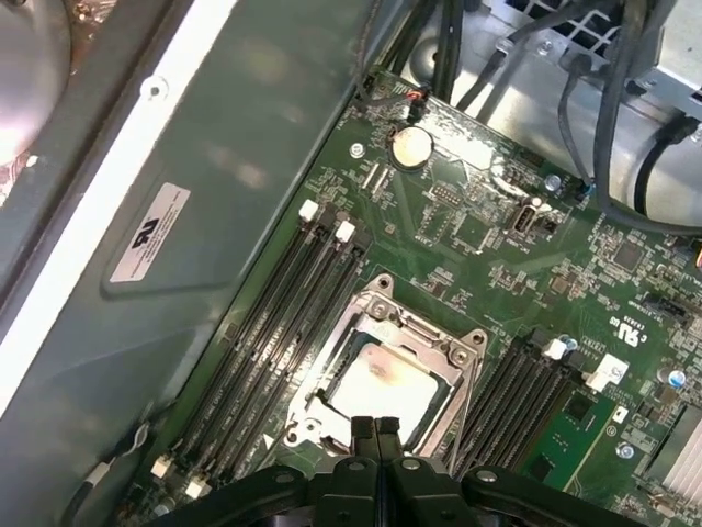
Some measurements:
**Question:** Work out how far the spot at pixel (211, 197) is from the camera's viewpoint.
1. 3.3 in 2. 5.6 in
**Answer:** 2

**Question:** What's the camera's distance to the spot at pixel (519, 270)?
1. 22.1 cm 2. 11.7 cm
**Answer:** 1

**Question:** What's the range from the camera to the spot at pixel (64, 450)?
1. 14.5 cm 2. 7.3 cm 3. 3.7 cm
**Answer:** 1

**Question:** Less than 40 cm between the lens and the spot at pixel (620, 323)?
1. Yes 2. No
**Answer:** 1

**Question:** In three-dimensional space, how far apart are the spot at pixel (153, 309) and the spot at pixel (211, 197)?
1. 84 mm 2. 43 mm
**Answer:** 2

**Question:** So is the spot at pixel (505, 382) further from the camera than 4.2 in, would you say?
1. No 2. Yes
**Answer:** 2

